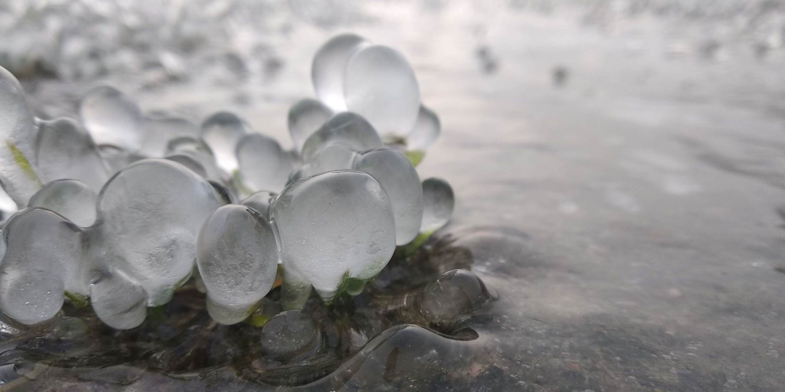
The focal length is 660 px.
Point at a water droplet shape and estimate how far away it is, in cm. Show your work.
Pixel: (154, 222)
Edge pixels: (148, 304), (161, 160)
Size in the image = √((161 − 148)² + (304 − 160)²) = 145 px
Real size ≈ 1.9 cm
Depth = focal length × real size ÷ size in the image = 660 × 1.9 ÷ 145 = 8.6 cm
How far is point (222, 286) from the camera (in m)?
0.084
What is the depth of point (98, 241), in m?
0.087
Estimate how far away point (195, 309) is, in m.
0.101
